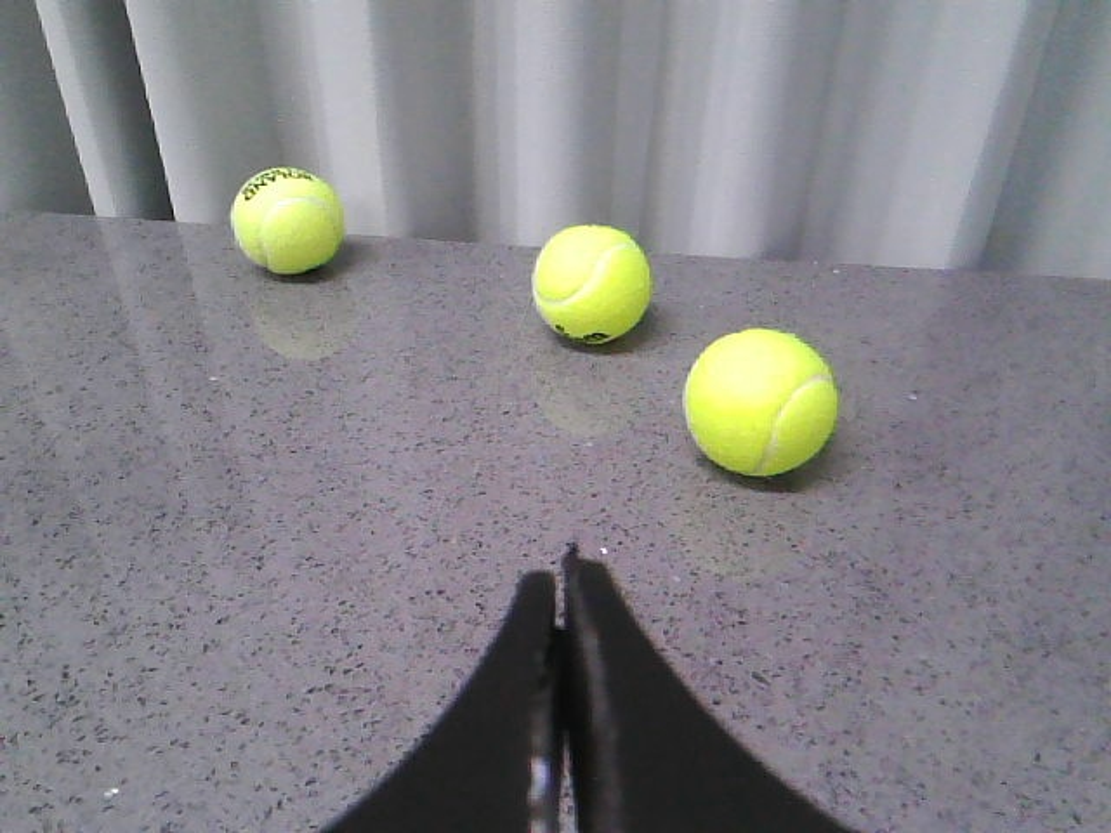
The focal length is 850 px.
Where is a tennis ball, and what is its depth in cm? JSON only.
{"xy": [761, 391], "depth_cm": 36.1}
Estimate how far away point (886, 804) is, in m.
0.26
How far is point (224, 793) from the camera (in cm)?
26.3
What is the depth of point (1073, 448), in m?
0.42
